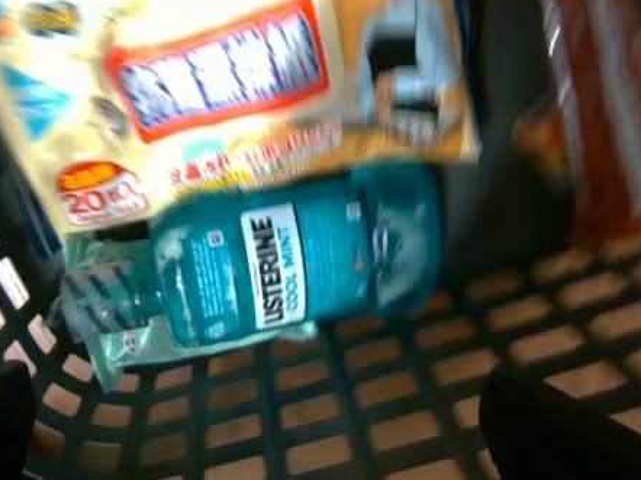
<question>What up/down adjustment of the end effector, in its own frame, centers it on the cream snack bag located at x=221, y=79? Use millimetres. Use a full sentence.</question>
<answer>The gripper's vertical error to the cream snack bag located at x=221, y=79, expressed in its own frame, is 40 mm up.</answer>
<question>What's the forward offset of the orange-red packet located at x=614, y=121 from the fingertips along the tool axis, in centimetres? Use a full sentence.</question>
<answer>The along-axis distance from the fingertips to the orange-red packet located at x=614, y=121 works out to 14.5 cm.</answer>
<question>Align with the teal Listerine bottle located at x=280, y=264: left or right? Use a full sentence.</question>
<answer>The teal Listerine bottle located at x=280, y=264 is positioned to the gripper's right.</answer>
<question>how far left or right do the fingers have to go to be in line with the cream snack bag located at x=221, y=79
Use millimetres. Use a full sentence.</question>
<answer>The TCP must translate sideways to align with the cream snack bag located at x=221, y=79, by 13 mm to the left.</answer>
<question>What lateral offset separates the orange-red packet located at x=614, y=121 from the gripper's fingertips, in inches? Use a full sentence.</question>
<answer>The lateral shift required before the jaws line up with the orange-red packet located at x=614, y=121 is 6.6 in to the right.</answer>
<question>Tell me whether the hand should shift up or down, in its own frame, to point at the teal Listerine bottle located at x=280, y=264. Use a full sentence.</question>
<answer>For pointing at the teal Listerine bottle located at x=280, y=264, the required vertical shift in the tool frame is down.</answer>
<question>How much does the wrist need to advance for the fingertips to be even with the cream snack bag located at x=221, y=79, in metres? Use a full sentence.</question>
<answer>Moving straight along its axis, the tool tip reaches the level of the cream snack bag located at x=221, y=79 after 0.126 m.</answer>
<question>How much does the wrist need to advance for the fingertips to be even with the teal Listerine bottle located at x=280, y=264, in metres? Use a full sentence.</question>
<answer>Ignoring sideways offset, the teal Listerine bottle located at x=280, y=264 is ahead of the fingertips along the gripper's pointing direction by 0.110 m.</answer>
